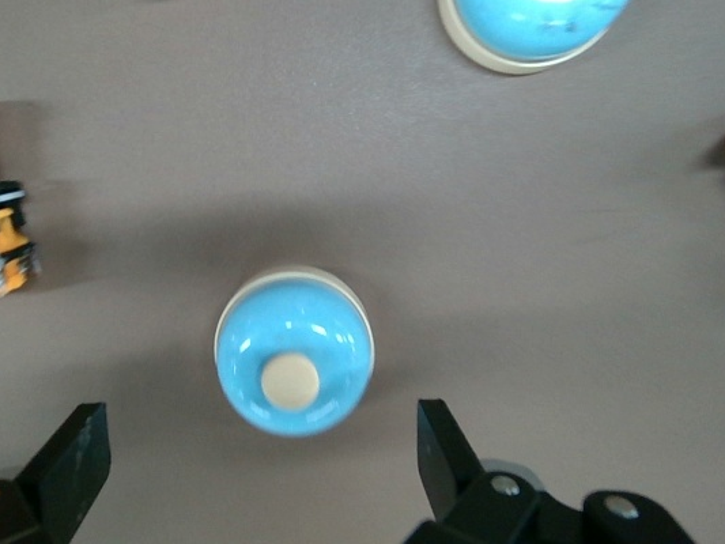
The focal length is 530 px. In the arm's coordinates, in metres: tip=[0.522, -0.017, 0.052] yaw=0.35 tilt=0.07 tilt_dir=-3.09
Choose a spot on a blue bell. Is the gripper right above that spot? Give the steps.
Blue bell: pixel (294, 354)
Where the gripper would land: (268, 387)
Gap right in the picture ≈ 0.008 m
Gap up in the picture ≈ 0.011 m
Picture right, in the arm's axes = (cos(yaw), sin(yaw)) = (cos(0.35), sin(0.35)) = (0.939, 0.343)
Picture up, in the arm's axes = (-sin(yaw), cos(yaw)) = (-0.343, 0.939)
Move = gap right × picture right + gap up × picture up = 0.008 × (0.939, 0.343) + 0.011 × (-0.343, 0.939) = (0.004, 0.013) m
Target = tip + move = (0.522, -0.017) + (0.004, 0.013) = (0.526, -0.004) m
Length of the move = √(0.004² + 0.013²) = 0.014 m
Lined up (within 0.02 m)? 0.014 < 0.02, so yes
